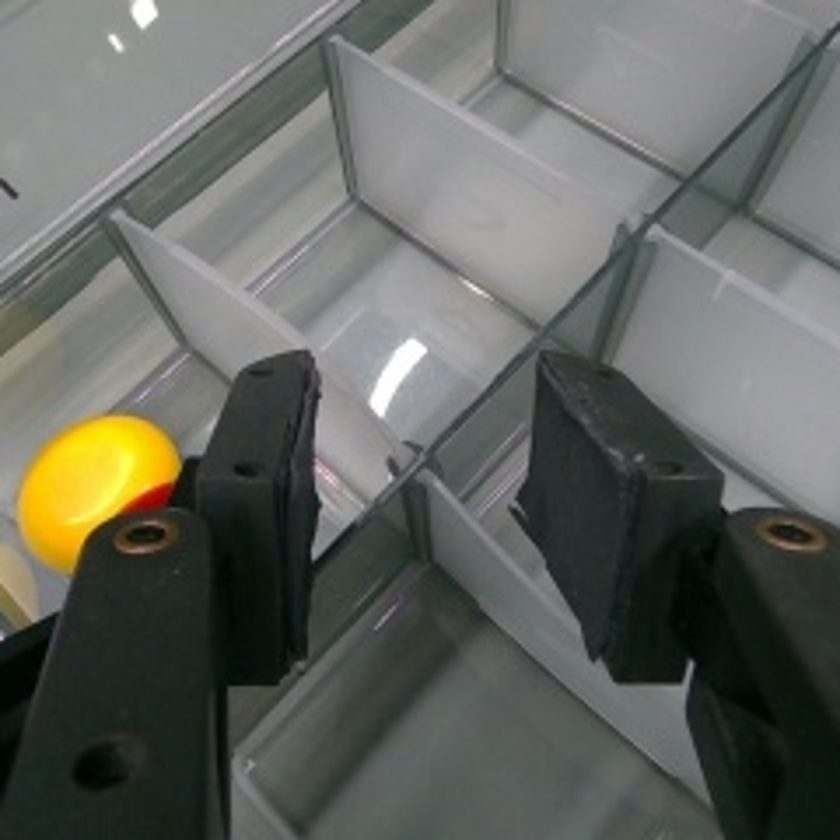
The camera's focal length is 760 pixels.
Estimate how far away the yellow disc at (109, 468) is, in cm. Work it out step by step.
Actual size ≈ 2.8 cm
Endpoints: (22, 533), (160, 431)
Size in pixels = √((160 − 22)² + (533 − 431)²) = 172 px
Depth = focal length × actual size ÷ size in pixels = 760 × 2.8 ÷ 172 = 12.4 cm
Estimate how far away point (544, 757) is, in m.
0.12
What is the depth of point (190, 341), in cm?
14.9
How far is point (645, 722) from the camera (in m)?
0.10
